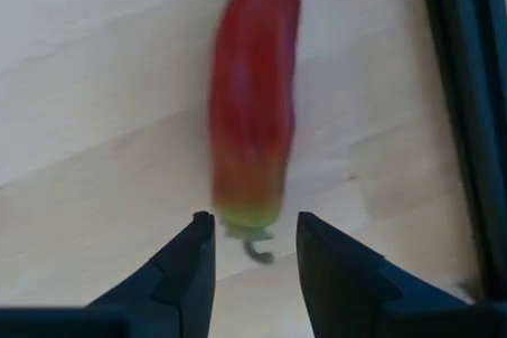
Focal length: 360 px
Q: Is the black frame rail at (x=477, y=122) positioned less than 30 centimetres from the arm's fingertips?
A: yes
